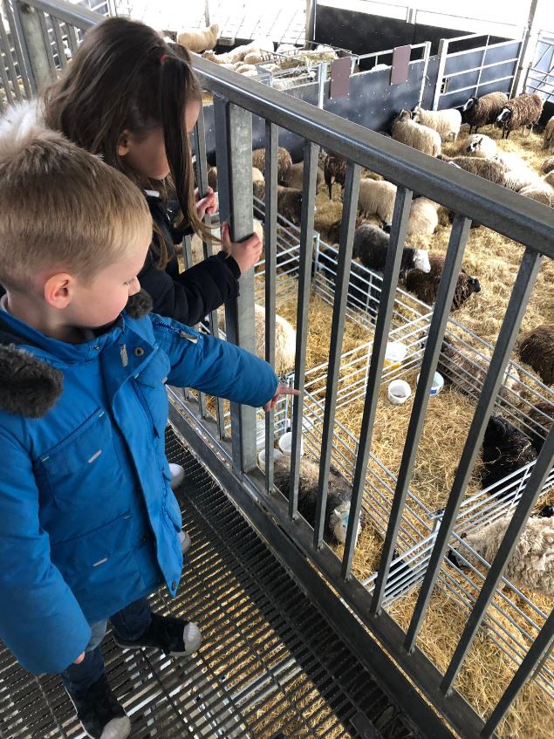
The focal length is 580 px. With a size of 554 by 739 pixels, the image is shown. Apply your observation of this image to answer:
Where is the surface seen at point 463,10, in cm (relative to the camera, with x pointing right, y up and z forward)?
(416, 799, 1290)

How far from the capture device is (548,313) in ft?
14.0

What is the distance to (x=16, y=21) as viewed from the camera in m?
2.01

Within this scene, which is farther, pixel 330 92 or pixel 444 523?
pixel 330 92

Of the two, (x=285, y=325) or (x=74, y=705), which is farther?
(x=285, y=325)

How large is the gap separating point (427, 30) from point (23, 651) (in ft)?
31.6

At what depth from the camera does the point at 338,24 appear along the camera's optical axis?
31.0 feet

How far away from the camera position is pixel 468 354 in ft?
11.3

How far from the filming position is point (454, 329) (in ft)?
13.1

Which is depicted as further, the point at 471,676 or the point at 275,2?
the point at 275,2

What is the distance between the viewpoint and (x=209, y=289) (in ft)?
4.51

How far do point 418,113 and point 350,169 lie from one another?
7.02 metres

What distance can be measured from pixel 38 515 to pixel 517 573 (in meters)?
1.91

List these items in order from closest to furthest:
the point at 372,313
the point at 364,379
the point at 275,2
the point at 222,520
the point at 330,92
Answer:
the point at 222,520 < the point at 364,379 < the point at 372,313 < the point at 330,92 < the point at 275,2

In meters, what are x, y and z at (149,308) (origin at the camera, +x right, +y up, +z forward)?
(-0.25, 0.12, 1.15)

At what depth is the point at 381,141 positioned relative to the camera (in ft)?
2.83

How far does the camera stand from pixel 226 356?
4.52 feet

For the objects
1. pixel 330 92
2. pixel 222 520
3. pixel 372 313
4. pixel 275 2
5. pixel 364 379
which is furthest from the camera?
pixel 275 2

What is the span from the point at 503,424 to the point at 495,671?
1176mm

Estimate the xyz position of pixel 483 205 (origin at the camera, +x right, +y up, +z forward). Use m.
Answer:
(0.25, 0.20, 0.71)

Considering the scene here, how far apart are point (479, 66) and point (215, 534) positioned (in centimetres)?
804

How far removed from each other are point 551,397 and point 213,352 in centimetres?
257

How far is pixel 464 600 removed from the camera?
231cm
